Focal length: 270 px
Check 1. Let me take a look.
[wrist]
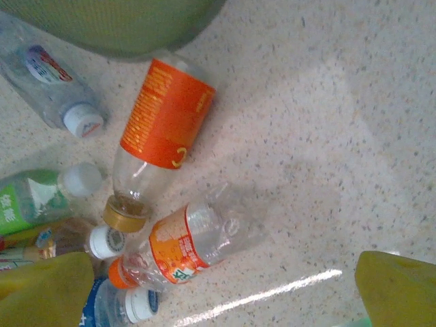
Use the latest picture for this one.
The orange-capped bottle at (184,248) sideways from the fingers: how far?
For the fingers to line up with the orange-capped bottle at (184,248), the hand should shift 2.7 centimeters left.
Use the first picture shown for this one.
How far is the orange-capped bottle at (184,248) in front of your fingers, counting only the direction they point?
Measured along the approach axis, the fingertips are short of the orange-capped bottle at (184,248) by 8.3 centimeters.
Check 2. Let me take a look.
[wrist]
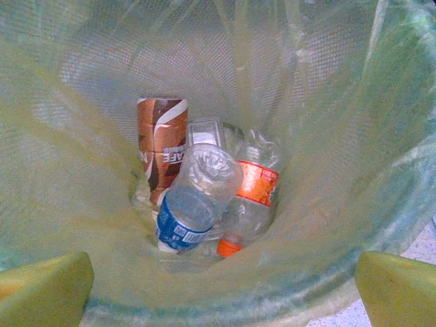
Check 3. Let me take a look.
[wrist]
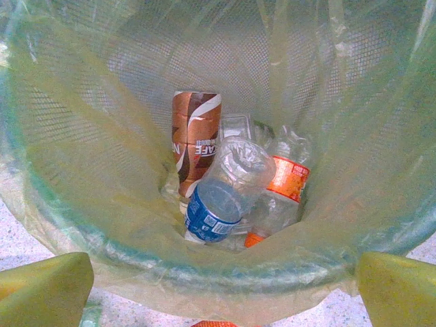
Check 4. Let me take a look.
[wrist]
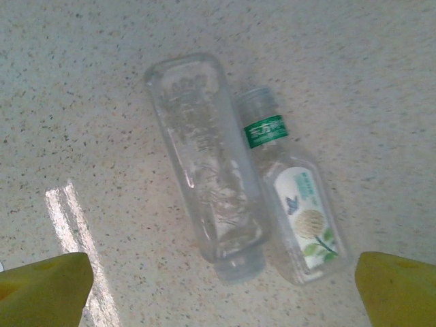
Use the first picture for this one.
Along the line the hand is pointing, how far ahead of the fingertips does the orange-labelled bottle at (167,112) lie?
Along the tool axis, the orange-labelled bottle at (167,112) sits beyond the tool tip by 13.1 centimeters.
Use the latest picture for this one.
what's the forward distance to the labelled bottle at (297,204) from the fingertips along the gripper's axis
The approach depth from the fingertips to the labelled bottle at (297,204) is about 10.2 centimeters.
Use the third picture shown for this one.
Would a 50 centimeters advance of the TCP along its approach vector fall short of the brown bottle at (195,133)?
No
